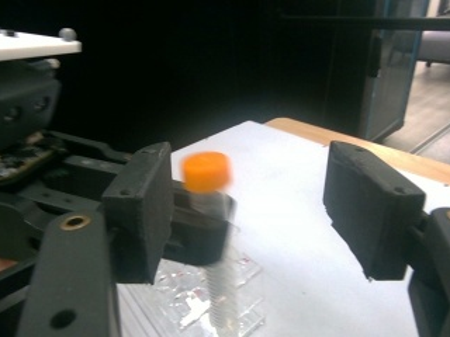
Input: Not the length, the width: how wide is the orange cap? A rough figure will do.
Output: Approximately 20 millimeters.
